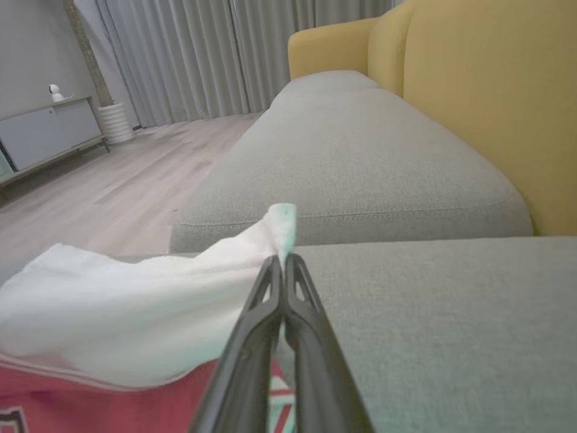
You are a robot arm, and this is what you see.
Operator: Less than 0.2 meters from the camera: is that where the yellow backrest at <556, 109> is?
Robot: No.
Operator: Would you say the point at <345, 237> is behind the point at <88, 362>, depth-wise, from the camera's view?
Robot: Yes.
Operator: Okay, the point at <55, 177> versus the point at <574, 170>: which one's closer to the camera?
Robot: Looking at the point at <55, 177> and the point at <574, 170>, the camera sits closer to the point at <574, 170>.
